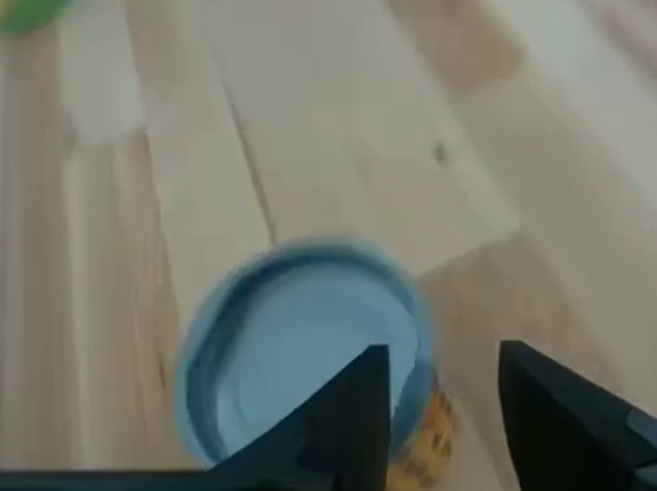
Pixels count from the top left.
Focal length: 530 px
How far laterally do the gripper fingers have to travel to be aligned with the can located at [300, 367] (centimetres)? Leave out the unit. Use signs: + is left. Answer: 3.3
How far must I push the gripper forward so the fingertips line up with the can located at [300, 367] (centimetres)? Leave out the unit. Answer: 1.9
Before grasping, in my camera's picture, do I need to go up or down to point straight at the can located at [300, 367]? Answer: down
